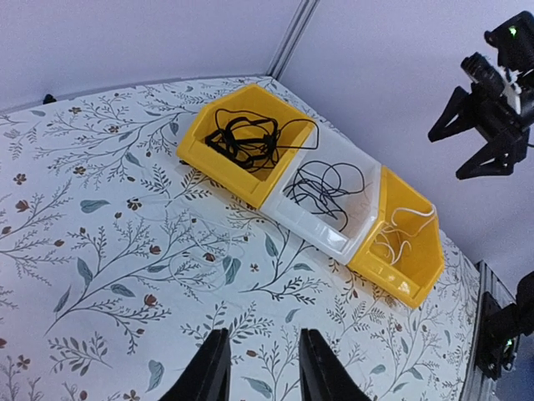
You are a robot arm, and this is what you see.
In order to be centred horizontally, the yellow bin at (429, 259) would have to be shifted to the left.
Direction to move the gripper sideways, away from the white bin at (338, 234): left.
